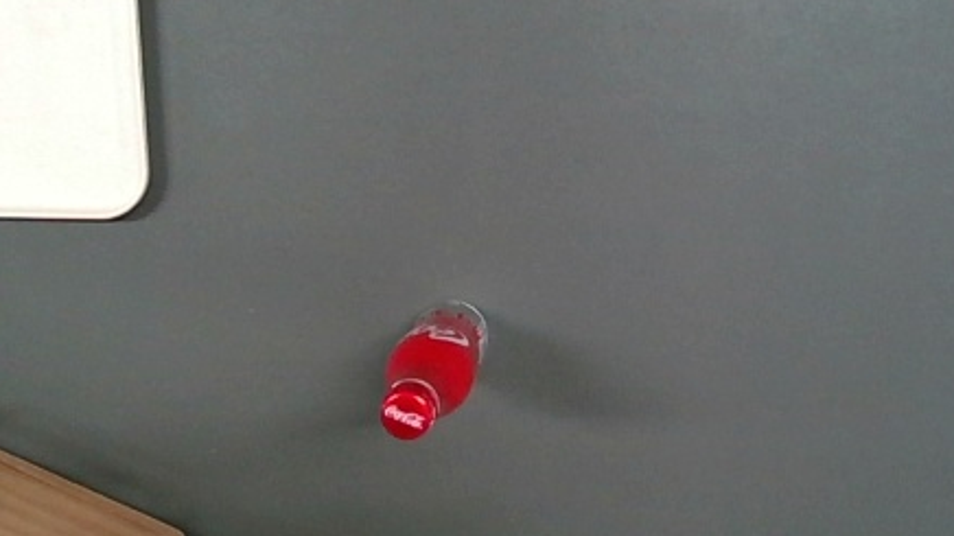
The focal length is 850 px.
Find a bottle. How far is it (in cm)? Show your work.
Position in the image: (432, 364)
Endpoints: (392, 351), (469, 389)
Apparent span = √((469 - 392)² + (389 - 351)²) = 86 px
Real span ≈ 5.0 cm
Depth = focal length · real span / apparent span = 850 · 5.0 / 86 = 49.4 cm
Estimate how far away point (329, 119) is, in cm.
59.1
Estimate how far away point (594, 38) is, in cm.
58.0
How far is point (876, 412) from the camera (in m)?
0.63
